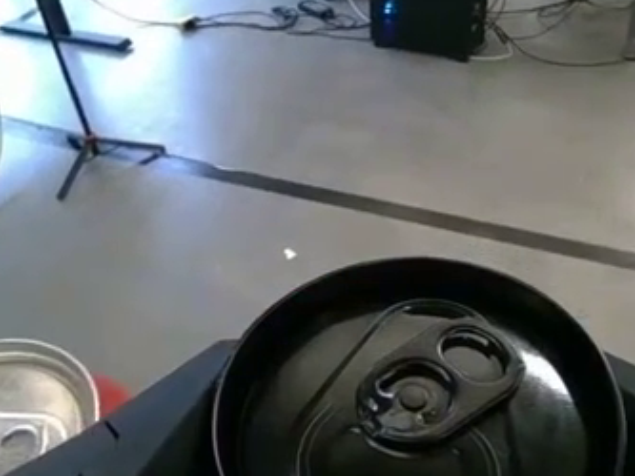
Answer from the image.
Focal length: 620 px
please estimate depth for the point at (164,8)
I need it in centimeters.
Roughly 324.2 centimeters.
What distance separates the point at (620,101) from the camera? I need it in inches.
It's 91.4 inches away.
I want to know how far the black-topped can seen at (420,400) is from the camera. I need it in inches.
Approximately 3.2 inches.
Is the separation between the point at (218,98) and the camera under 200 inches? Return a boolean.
True
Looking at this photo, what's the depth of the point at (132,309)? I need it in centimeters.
The depth is 170.0 centimeters.
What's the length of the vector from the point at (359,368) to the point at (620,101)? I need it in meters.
Estimated: 2.578 meters.
